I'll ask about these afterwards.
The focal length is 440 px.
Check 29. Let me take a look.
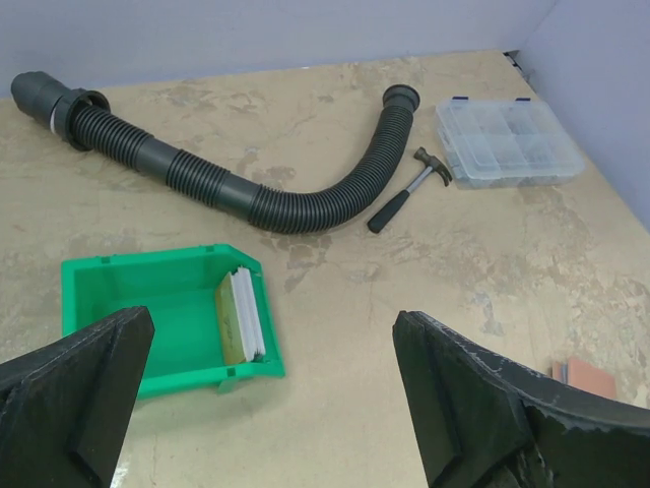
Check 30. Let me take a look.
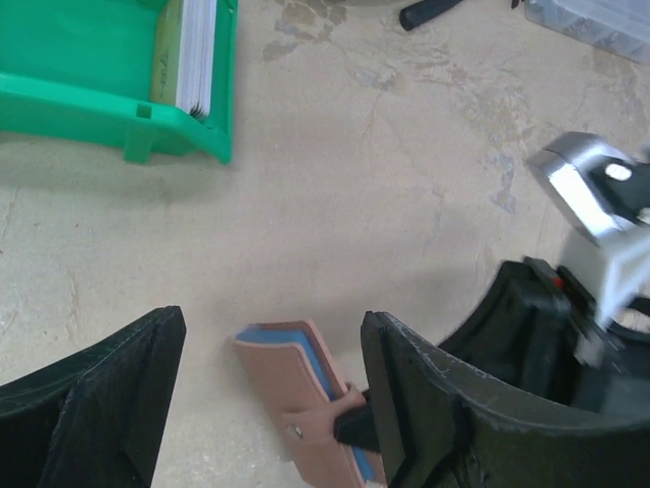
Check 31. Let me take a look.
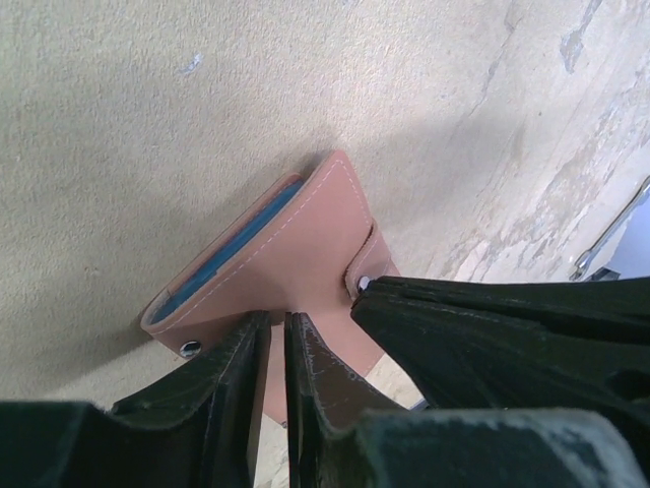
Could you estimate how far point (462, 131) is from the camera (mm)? 212
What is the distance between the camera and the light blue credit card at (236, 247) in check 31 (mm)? 135
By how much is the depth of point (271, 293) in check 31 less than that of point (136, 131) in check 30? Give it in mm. 81
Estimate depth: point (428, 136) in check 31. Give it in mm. 195
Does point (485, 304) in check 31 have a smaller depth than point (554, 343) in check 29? yes
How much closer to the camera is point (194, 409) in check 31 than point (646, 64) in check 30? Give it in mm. 483
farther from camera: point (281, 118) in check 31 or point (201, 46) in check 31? point (281, 118) in check 31
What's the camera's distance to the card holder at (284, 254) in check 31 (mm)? 141
